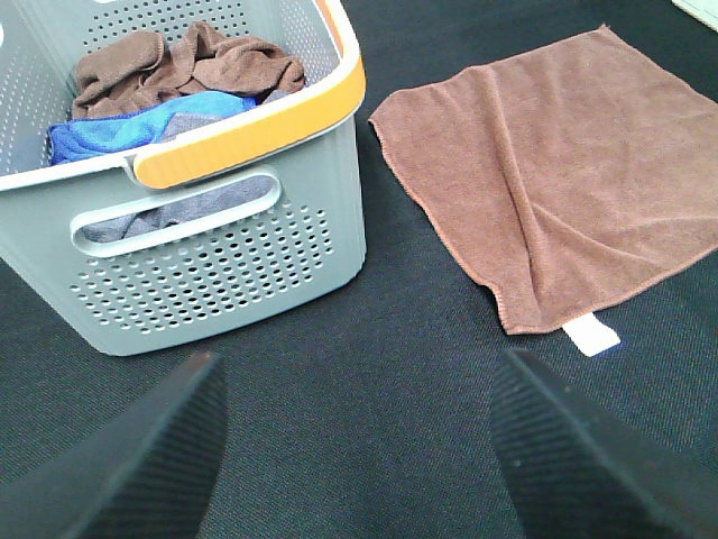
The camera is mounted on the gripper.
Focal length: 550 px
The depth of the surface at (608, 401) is 37.0 cm.
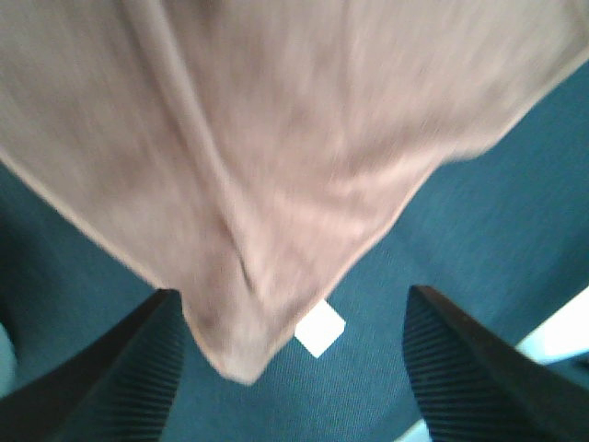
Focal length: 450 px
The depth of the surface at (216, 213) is 27.5 cm.
